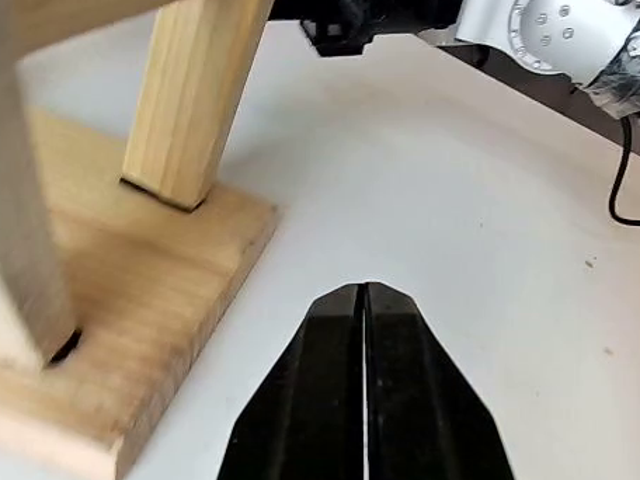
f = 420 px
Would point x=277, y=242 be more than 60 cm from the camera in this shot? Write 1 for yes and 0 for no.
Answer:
0
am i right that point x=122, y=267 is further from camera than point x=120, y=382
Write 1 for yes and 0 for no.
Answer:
1
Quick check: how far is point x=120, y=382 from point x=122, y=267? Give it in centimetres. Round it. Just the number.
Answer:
5
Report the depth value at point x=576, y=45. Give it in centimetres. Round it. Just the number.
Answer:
23
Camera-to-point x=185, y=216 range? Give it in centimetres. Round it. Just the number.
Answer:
21
